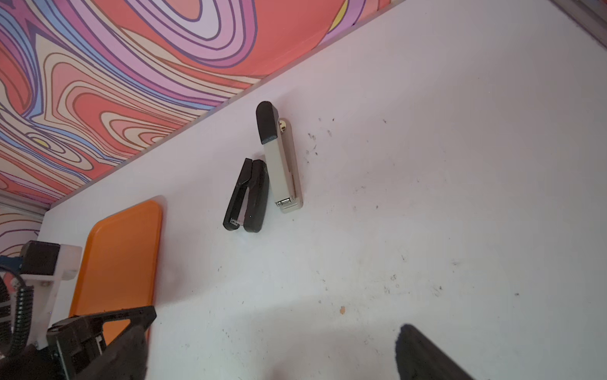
1. What's the distance to the spot at pixel (x=482, y=124) from the camera position? Answer in cm. A rough figure will do.
roughly 32 centimeters
2. Compared with the spot at pixel (x=423, y=163), is the spot at pixel (x=558, y=354) farther from the camera? Reply YES or NO.
NO
3. Is the spot at pixel (x=215, y=87) more distant from the camera than 40 centimeters? Reply YES or NO.
YES
4. Tell me the depth offset from the spot at pixel (x=525, y=364) to the spot at pixel (x=502, y=0). Answer in cm. A rough figure will do.
roughly 14 centimeters
5. How far off is the spot at pixel (x=67, y=110) from whoever took this picture? Answer in cm. A rough figure will do.
roughly 49 centimeters
6. Roughly how far is the spot at pixel (x=67, y=110) from the spot at pixel (x=482, y=124) in the actual scene? Answer in cm. A rough figure will do.
roughly 72 centimeters
